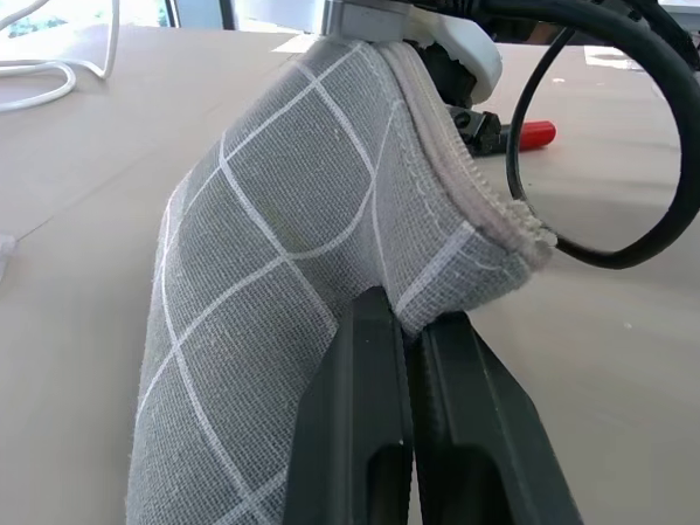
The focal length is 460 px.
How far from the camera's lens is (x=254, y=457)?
0.084 meters

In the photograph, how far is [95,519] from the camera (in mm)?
103

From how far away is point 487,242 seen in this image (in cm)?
6.6

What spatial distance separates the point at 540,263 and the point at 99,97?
1.451 feet

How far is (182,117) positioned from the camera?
1.165ft

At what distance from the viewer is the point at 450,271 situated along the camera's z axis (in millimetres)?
69

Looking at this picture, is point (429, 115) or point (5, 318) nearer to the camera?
point (429, 115)

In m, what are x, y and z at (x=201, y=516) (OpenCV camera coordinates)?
(-0.026, 0.045, 0.081)

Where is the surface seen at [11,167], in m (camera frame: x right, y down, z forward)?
(-0.218, -0.061, 0.293)

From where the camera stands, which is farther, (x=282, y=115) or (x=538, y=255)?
(x=282, y=115)

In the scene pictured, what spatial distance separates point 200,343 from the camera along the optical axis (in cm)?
10.3

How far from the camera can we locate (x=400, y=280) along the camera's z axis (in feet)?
0.245

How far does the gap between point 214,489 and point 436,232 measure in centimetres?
6.1

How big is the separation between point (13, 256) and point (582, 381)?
245 millimetres

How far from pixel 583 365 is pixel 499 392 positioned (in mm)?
108

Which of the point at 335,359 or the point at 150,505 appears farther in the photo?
the point at 150,505

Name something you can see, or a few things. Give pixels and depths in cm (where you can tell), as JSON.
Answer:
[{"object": "pouch", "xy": [281, 253], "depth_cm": 11.1}, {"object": "red marker", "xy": [527, 133]}, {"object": "thick black cable", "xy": [692, 131]}]

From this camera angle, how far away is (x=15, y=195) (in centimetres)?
26.0
